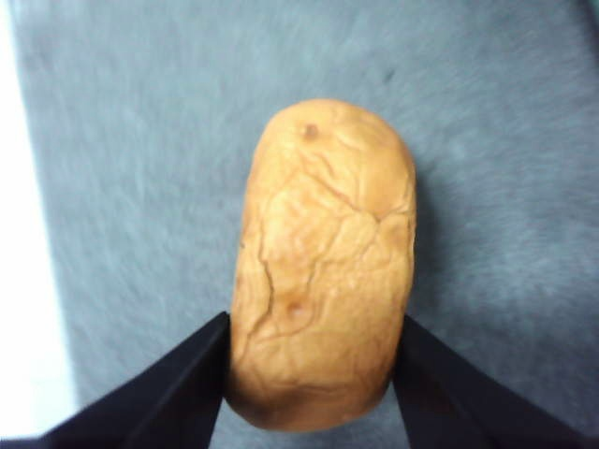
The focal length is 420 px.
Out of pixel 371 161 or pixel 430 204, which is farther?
pixel 430 204

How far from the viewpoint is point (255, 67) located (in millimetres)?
164

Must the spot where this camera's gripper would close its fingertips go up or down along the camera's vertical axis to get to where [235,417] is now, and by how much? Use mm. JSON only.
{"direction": "down", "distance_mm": 37}

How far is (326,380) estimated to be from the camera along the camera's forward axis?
94 millimetres

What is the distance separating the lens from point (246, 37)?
16.6 centimetres

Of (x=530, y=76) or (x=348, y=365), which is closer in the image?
(x=348, y=365)

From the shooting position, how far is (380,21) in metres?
0.16

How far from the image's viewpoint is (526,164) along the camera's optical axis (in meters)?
0.15

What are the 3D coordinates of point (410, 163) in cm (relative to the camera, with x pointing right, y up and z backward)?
(2.7, 1.6, -11.0)

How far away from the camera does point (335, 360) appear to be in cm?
9.5

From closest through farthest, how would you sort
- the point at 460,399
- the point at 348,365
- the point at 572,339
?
the point at 460,399 → the point at 348,365 → the point at 572,339

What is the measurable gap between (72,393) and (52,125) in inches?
3.97

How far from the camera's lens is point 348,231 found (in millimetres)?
97

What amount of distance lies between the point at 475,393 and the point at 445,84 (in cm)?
11.8

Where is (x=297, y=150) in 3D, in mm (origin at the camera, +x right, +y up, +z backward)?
(-2, 18, -102)

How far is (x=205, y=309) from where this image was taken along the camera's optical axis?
151 mm

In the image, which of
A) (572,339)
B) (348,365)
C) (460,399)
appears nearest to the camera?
(460,399)

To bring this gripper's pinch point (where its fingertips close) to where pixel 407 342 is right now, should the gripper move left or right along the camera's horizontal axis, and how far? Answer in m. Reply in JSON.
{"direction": "right", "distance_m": 0.023}

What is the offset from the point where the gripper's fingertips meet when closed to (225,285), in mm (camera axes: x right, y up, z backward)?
(-30, 7, -28)

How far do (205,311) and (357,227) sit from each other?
0.08 m

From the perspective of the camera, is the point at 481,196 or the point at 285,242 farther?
the point at 481,196

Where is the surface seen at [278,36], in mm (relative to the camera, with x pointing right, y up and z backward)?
(-11, 73, -165)

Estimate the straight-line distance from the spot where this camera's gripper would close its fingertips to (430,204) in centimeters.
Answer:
6.4

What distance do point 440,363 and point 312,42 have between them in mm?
127

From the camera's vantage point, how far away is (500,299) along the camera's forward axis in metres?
0.15

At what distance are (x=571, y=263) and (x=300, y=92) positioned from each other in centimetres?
11.4

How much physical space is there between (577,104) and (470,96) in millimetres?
39
